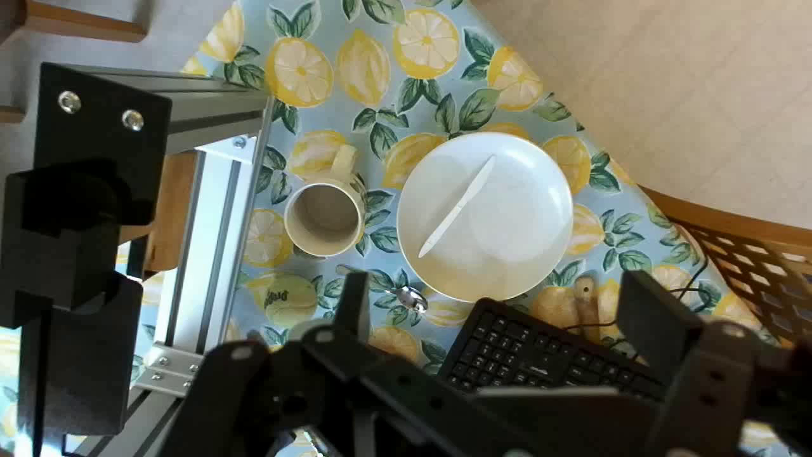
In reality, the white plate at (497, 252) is 21.5 centimeters wide.
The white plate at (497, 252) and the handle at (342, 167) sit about 22.6 centimeters from each other.
